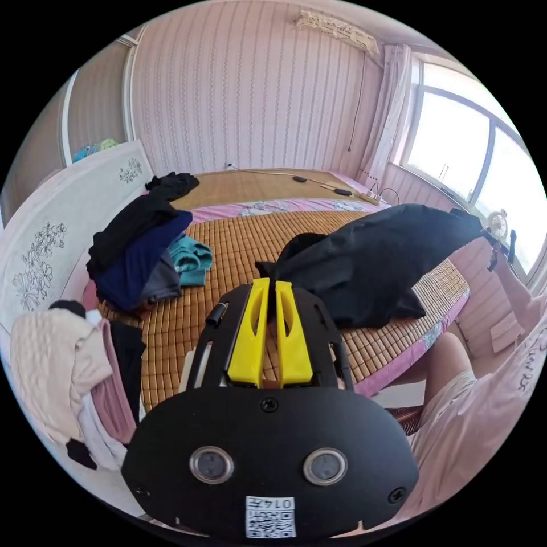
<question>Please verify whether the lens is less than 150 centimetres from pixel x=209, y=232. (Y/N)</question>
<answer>Y</answer>
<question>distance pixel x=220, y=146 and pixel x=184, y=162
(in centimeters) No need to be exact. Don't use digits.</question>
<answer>forty-eight centimetres</answer>
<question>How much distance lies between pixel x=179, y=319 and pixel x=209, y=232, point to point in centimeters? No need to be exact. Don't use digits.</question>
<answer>fifty-one centimetres</answer>
